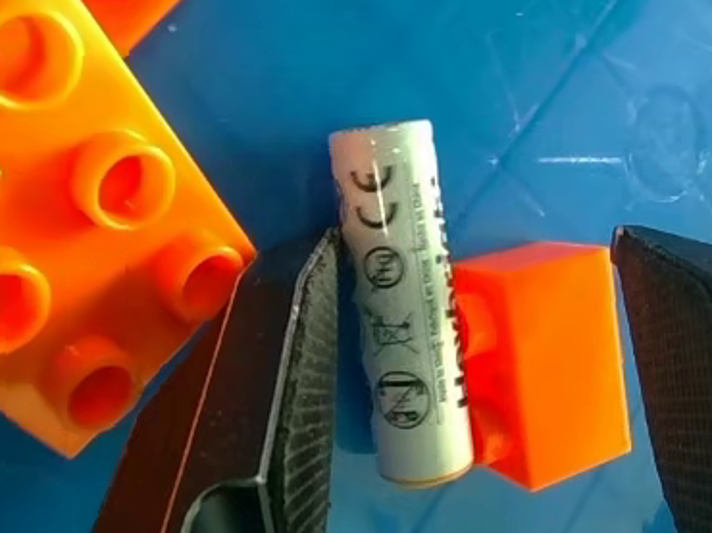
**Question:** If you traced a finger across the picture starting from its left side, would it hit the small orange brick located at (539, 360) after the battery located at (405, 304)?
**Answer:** yes

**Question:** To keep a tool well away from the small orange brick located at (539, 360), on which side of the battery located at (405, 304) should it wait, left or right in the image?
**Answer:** left

